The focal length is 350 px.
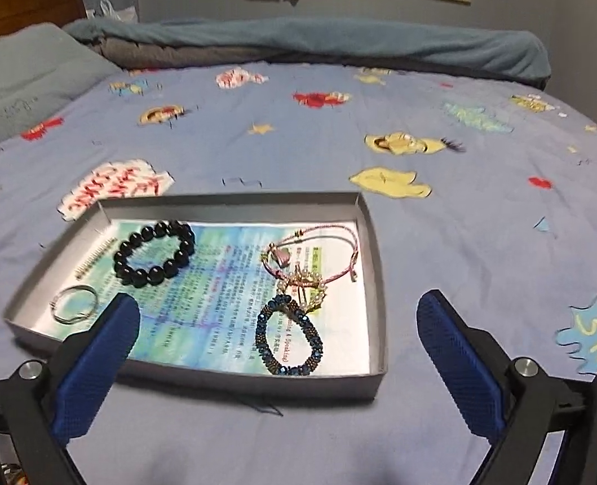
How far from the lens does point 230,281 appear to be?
29.0 centimetres

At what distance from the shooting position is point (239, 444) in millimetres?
177

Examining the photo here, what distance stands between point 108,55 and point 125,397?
4.223ft

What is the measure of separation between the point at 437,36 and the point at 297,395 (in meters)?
1.14

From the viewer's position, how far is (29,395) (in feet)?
0.17

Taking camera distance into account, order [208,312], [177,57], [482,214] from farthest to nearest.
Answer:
[177,57]
[482,214]
[208,312]

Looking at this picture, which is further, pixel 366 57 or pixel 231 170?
pixel 366 57

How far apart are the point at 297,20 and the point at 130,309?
1180mm

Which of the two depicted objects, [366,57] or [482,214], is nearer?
[482,214]

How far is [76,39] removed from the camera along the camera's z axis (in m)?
1.00

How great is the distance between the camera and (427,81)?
0.85m

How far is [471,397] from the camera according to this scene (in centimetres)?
7.4

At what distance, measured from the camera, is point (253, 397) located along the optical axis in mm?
202

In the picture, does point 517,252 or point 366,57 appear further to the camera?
point 366,57

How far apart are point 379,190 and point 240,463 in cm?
31.8

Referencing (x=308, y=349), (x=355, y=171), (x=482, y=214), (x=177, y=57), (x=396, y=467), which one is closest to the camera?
(x=396, y=467)

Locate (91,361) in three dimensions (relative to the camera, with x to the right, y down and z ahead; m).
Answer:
(-0.051, 0.032, 0.073)

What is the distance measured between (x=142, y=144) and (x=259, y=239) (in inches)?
13.84

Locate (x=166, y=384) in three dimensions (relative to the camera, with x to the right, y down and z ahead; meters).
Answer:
(-0.085, 0.097, 0.207)

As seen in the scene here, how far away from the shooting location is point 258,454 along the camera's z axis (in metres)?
0.17

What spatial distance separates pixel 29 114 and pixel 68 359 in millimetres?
886

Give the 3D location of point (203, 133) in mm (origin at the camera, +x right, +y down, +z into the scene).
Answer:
(-164, -187, 565)

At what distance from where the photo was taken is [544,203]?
0.36m
